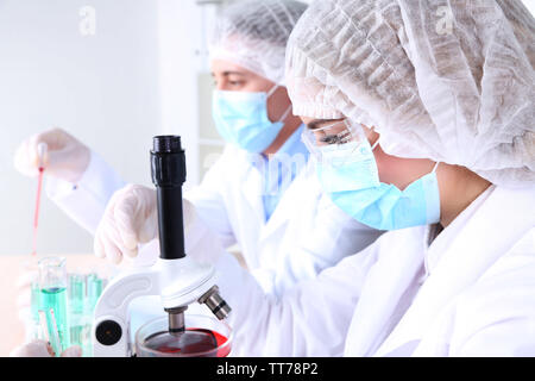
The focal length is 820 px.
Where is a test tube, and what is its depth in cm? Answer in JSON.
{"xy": [55, 298], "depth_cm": 88.0}
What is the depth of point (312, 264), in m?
1.114
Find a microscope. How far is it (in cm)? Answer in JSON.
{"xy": [168, 267], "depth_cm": 66.9}
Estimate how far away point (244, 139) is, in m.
1.196
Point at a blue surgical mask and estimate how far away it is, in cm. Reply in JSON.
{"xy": [381, 195], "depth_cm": 83.4}
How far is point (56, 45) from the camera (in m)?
1.083
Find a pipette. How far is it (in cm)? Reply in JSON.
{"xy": [39, 186], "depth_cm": 120.6}
